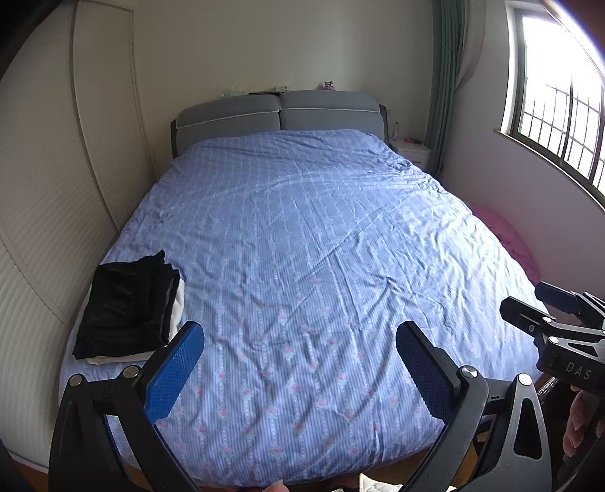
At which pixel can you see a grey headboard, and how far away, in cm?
[280, 114], 167.7 cm

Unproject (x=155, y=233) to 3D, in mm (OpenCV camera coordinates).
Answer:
(-593, -95, 813)

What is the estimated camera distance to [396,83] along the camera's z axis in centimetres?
170.9

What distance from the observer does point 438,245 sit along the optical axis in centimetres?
72.7

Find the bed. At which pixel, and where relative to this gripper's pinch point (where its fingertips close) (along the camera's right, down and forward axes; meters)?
[321,265], offset (0.063, -0.010, 0.541)

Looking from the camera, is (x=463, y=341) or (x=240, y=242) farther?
(x=240, y=242)

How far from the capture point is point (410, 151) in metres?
1.95

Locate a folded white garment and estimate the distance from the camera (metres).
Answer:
[178, 314], 0.537 metres

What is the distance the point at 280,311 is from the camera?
1.835 ft

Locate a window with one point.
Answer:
[560,114]

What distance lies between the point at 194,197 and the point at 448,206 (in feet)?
4.09

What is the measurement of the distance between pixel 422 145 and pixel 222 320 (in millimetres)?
2555

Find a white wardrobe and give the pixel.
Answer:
(57, 197)

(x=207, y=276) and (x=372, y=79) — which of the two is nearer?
(x=207, y=276)

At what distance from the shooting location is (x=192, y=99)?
1639mm

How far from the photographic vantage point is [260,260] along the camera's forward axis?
69.1 centimetres

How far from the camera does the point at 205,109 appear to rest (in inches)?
61.70

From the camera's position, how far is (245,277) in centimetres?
64.0

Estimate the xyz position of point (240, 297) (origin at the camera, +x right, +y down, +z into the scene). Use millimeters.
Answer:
(-157, 107, 587)

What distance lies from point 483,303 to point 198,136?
6.927ft

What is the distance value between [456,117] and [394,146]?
29.38 inches

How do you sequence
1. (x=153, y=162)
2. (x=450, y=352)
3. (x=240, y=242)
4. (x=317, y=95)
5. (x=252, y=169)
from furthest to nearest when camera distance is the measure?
1. (x=153, y=162)
2. (x=317, y=95)
3. (x=252, y=169)
4. (x=240, y=242)
5. (x=450, y=352)
